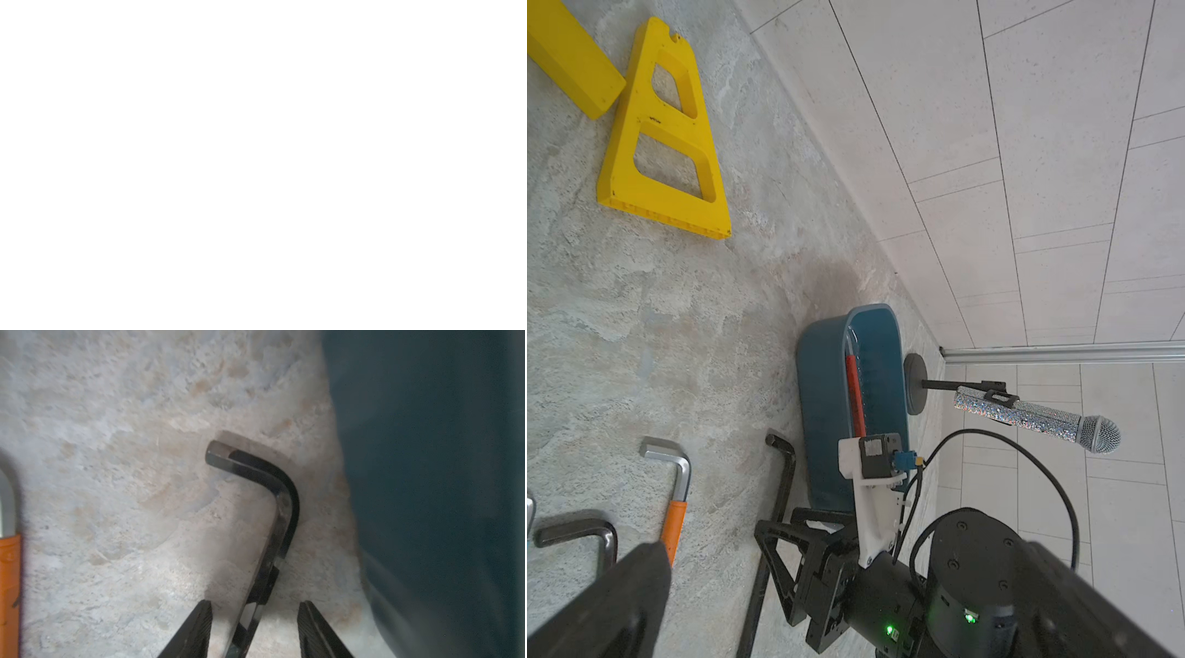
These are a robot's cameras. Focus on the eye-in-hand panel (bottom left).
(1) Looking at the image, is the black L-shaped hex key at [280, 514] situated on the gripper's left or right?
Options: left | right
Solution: right
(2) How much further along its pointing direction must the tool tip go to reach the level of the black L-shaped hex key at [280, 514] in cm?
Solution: 1.5 centimeters.
